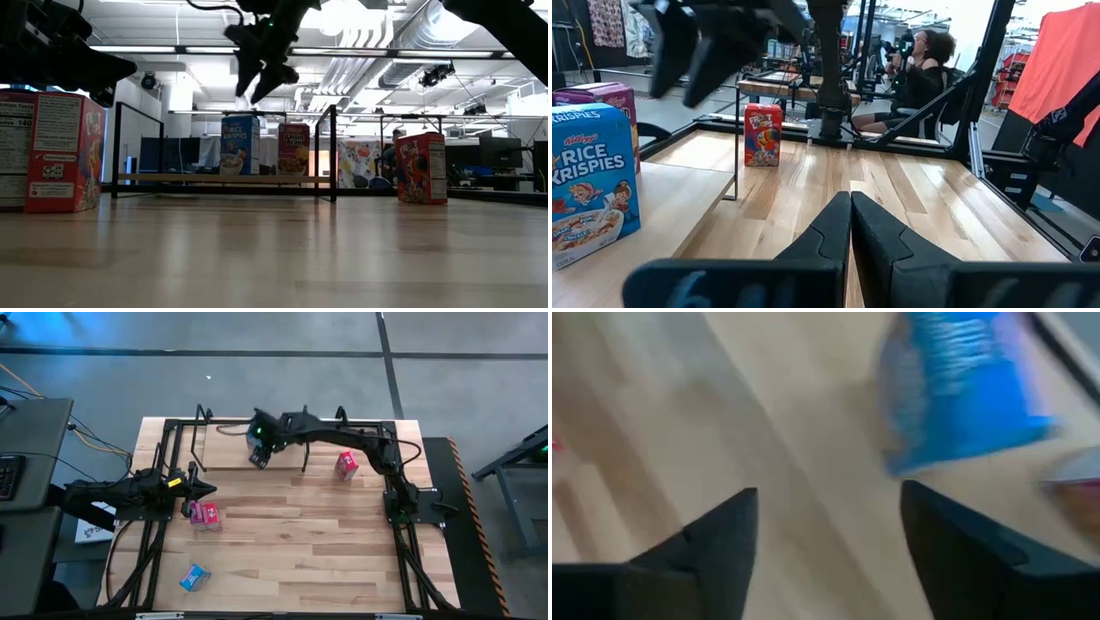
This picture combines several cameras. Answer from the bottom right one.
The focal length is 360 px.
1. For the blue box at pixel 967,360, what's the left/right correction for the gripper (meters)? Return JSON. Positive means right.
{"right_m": 0.046}
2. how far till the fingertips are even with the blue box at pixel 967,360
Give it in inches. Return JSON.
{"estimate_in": 1.0}
